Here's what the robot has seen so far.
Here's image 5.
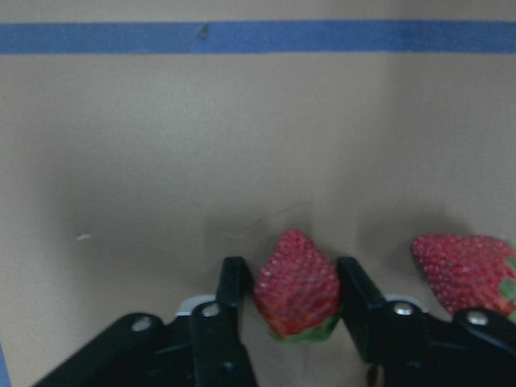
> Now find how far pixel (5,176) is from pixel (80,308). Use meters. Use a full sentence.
The real-world distance between pixel (80,308) and pixel (5,176) is approximately 0.061 meters.
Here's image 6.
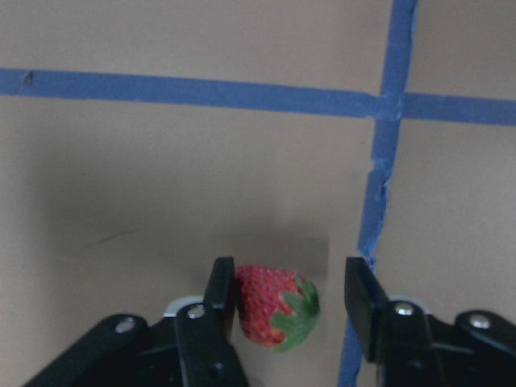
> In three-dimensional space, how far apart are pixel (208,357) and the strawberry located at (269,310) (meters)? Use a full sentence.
As the crow flies, pixel (208,357) to the strawberry located at (269,310) is 0.050 meters.
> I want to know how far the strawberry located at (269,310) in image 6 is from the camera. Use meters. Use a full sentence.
The camera sees the strawberry located at (269,310) in image 6 at a depth of 0.133 meters.
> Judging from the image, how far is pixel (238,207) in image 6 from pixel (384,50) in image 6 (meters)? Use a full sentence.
Pixel (384,50) in image 6 lies at a distance from pixel (238,207) in image 6 of about 0.082 meters.
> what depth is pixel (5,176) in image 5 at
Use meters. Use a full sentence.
The range from the camera to pixel (5,176) in image 5 is 0.141 meters.
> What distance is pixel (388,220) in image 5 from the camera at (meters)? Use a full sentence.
Pixel (388,220) in image 5 is at a depth of 0.142 meters.
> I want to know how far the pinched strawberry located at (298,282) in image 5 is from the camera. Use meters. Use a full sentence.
The z-distance from the camera to the pinched strawberry located at (298,282) in image 5 is 0.125 meters.
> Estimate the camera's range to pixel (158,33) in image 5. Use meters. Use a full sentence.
The range from the camera to pixel (158,33) in image 5 is 0.124 meters.
